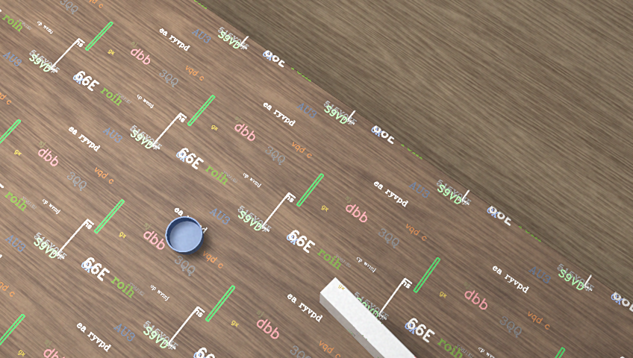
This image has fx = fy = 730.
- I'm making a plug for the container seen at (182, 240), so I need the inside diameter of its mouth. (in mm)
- 44 millimetres
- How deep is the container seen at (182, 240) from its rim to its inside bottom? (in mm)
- 17 millimetres
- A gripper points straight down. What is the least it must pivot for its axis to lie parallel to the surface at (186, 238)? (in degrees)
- 90 degrees
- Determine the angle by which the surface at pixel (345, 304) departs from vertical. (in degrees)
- 90 degrees
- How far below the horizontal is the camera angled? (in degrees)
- 73 degrees
